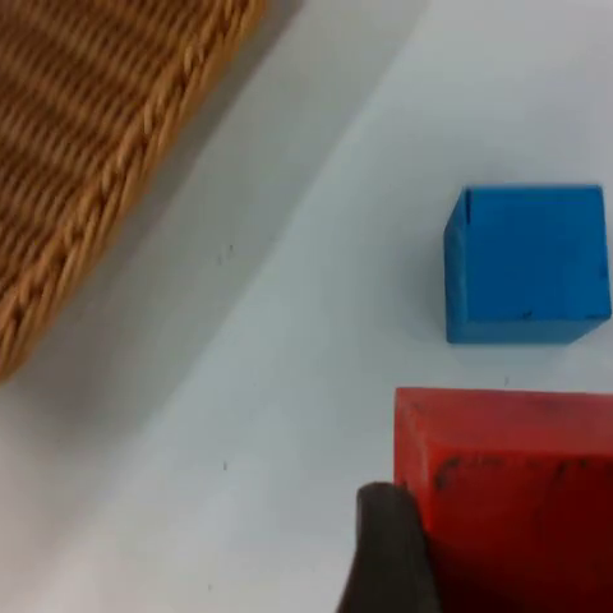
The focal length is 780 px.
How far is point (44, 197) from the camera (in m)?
0.331
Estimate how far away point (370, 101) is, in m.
0.347
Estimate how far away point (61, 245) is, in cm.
27.2
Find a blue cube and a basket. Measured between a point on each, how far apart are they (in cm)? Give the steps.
Blue cube: at (526, 263), depth ≈ 27.8 cm
Basket: at (37, 166), depth ≈ 33.5 cm
Difference across the image ≈ 19.7 cm
Depth difference = 33.5 - 27.8 = 5.7 cm
Distance = √(difference across the image² + depth difference²) = √(19.7² + 5.7²) = 20.5 cm
